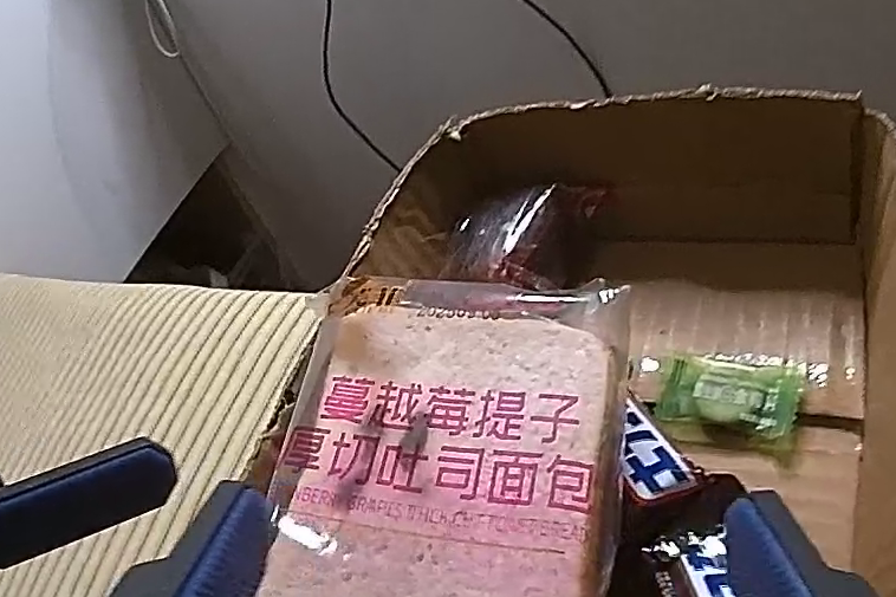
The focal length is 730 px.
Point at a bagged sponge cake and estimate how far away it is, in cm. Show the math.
Position in the image: (442, 490)
Opposite edges: (275, 483), (614, 508)
Apparent size = sqrt((614 - 275)**2 + (508 - 483)**2) = 340 px
Actual size ~ 8.4 cm
Distance from the camera = focal length * actual size / apparent size = 730 * 8.4 / 340 = 18.0 cm
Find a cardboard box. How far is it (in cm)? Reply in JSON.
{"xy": [758, 222], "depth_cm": 26.2}
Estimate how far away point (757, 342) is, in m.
0.237
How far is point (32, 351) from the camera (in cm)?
38.0
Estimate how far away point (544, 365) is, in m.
0.183
